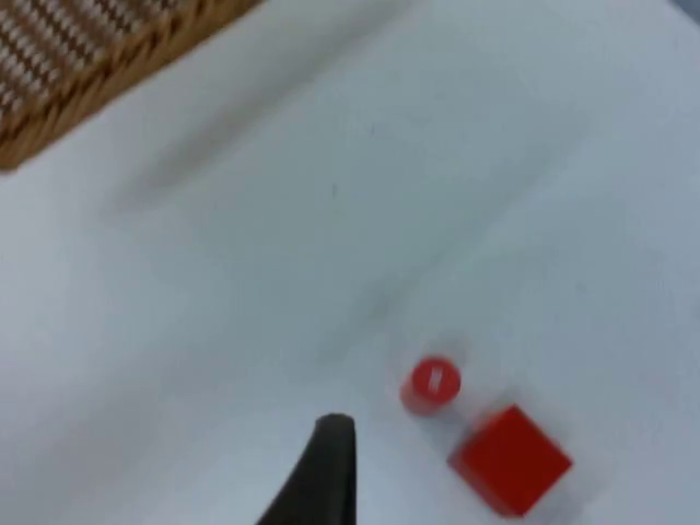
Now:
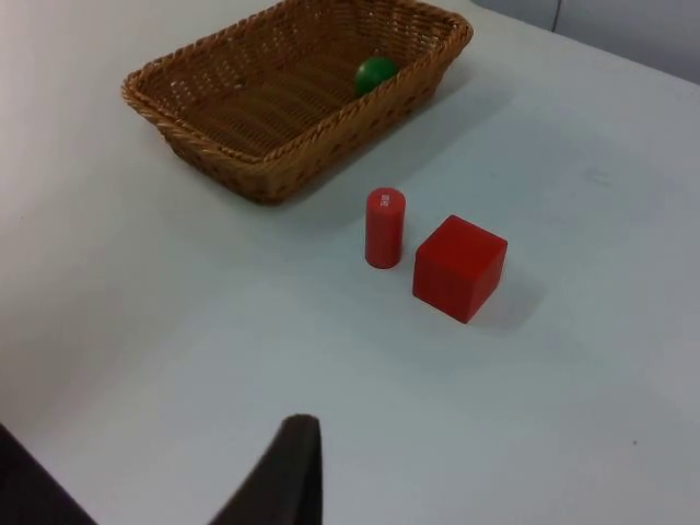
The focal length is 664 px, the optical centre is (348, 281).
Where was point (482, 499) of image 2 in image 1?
out of view
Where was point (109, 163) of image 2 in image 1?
[120, 172]
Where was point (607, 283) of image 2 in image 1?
[683, 483]
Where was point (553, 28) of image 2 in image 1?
out of view
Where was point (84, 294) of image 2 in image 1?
[79, 385]
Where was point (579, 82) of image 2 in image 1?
out of view
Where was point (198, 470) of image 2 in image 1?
out of view
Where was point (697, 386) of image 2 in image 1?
out of view
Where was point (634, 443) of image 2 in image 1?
out of view
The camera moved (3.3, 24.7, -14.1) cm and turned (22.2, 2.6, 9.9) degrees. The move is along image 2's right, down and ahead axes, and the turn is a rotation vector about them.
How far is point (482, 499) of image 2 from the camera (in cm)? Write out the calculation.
In image 1: out of view, so can't triangulate
Depth by eye ≈ 39.9 cm
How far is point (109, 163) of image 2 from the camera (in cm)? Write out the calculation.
In image 1: (120, 172)
Lens distortion: small
With the camera's turn undone = (120, 172) rotated by (-22.2, -2.6, -9.9) degrees = (86, 478)
Disparity in y = 478 - 163 = 315 px
Pixels from centre = 478 - 281 = 197 px
Depth = (focal length * move down - pixels from centre * move ahead) / disparity = (664 * 24.7 - 197 * (-14.1)) / 315 = (16400.8 - (-2777.7)) / 315 = 19178.5 / 315 = 60.9 cm
